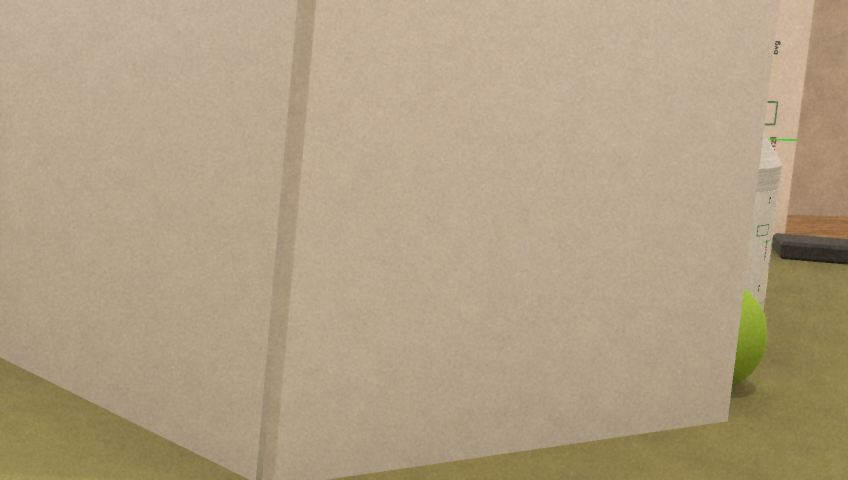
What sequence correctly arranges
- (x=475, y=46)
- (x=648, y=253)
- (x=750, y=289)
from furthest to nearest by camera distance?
(x=750, y=289) → (x=648, y=253) → (x=475, y=46)

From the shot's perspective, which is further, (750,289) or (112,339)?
(750,289)

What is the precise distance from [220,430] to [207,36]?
0.173m

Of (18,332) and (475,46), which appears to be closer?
(475,46)

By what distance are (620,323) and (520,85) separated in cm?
14.1

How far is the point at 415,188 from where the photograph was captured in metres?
1.161

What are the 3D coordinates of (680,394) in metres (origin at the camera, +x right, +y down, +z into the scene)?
(0.126, 0.076, 1.300)

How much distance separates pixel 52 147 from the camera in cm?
126.3

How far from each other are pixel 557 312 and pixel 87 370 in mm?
223

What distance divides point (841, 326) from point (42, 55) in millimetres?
537

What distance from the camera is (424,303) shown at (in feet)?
3.869

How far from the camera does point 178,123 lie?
118.1 centimetres

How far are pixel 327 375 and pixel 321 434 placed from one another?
0.027 metres

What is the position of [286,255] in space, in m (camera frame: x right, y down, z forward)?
(-0.059, 0.007, 1.130)

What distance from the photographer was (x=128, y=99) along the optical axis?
47.65 inches

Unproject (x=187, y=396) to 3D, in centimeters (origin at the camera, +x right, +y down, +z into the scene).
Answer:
(-10.6, 7.0, 118.8)

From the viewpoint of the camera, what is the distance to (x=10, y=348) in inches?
51.33

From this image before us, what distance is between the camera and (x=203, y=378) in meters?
1.177

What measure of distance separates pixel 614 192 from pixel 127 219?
22.7 centimetres

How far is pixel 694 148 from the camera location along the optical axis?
4.159 ft

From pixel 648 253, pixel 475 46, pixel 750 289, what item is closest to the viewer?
pixel 475 46

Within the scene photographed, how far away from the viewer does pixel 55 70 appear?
1257 millimetres
